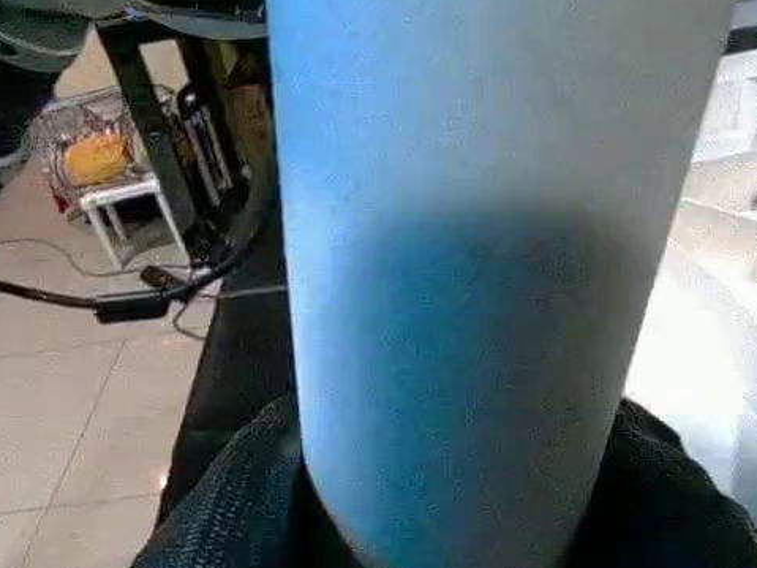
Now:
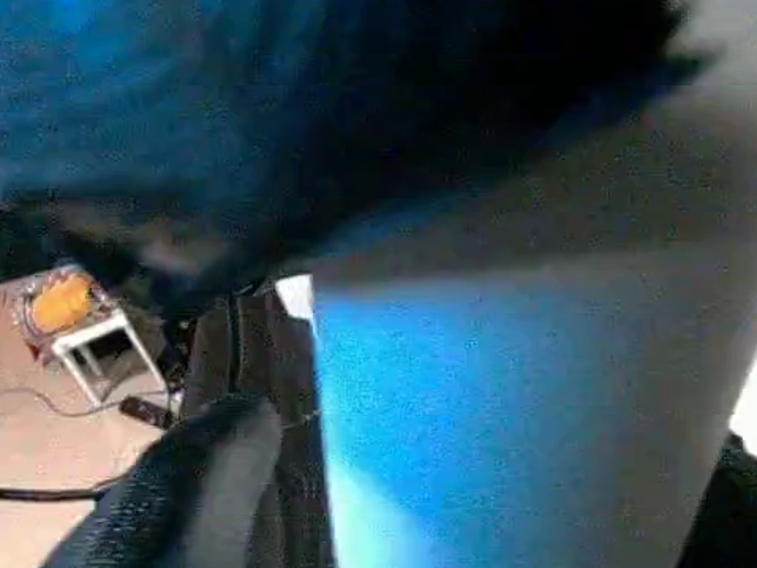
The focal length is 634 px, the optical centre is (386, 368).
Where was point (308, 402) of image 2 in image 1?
hidden
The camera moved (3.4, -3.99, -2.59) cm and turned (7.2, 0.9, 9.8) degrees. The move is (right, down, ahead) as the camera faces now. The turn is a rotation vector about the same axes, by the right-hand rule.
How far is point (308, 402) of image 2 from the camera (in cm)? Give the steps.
In image 1: hidden, so can't triangulate
Estimated depth ≈ 46.2 cm
